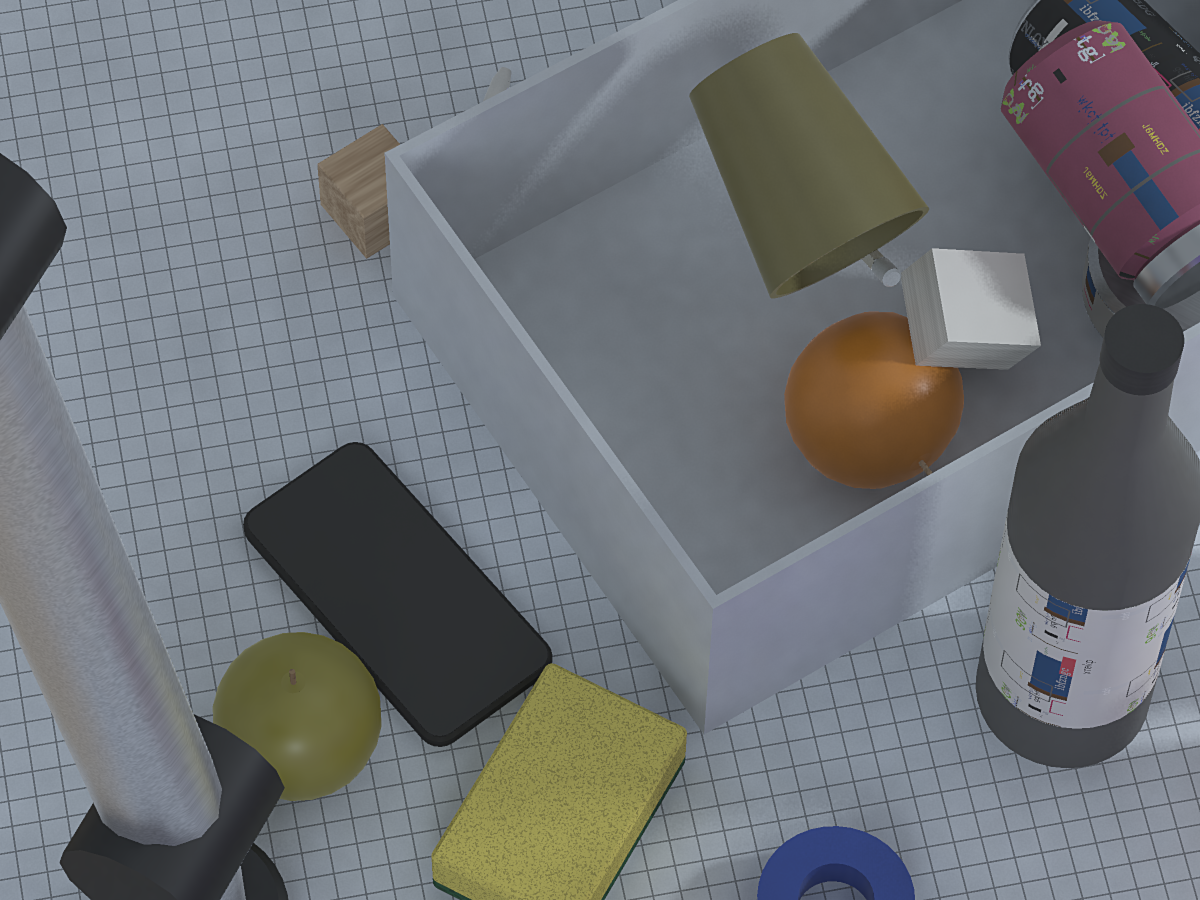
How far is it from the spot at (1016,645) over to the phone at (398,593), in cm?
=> 28 cm.
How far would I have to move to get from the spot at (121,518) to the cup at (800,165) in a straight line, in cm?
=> 34 cm.
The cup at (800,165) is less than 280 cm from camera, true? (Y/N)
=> Y.
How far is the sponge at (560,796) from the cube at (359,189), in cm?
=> 31 cm.
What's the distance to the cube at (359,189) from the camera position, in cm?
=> 201 cm.
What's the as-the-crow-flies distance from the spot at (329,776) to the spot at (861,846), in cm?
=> 23 cm.
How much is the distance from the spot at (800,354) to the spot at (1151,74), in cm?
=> 19 cm.
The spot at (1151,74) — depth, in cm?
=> 191 cm.
